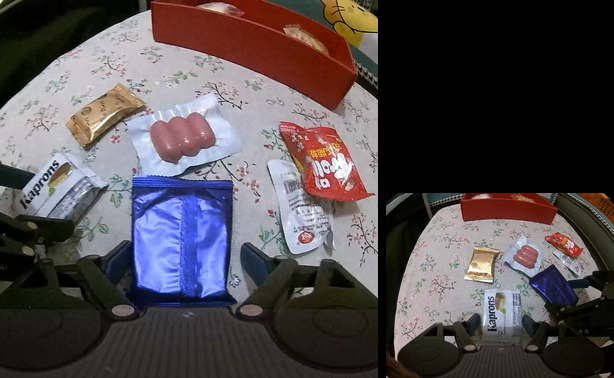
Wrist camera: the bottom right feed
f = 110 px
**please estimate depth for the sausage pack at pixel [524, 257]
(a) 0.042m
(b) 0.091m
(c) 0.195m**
(c)

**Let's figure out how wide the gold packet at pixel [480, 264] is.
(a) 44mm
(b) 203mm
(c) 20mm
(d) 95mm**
(a)

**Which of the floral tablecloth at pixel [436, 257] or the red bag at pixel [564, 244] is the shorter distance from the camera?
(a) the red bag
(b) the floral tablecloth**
(b)

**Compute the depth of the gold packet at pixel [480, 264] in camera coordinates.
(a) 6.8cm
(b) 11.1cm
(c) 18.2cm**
(c)

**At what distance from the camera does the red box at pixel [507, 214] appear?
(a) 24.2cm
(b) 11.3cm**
(a)

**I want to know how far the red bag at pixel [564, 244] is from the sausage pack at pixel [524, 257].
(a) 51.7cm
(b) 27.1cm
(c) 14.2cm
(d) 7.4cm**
(c)

